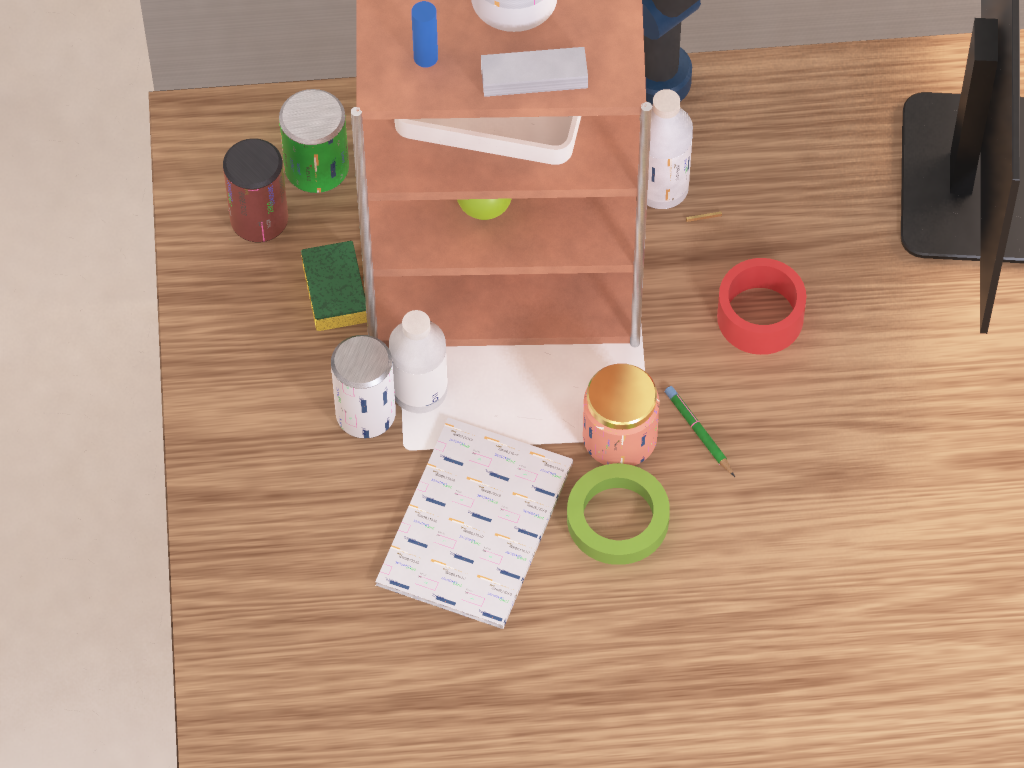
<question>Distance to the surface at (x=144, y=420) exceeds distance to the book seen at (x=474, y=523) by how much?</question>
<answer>Approximately 0.97 meters.</answer>
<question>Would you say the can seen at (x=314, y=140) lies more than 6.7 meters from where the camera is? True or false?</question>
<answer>False.</answer>
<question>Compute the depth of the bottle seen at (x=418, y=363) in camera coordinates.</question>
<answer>Approximately 4.04 meters.</answer>
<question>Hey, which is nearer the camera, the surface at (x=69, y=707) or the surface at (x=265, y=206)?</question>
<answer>The surface at (x=265, y=206).</answer>
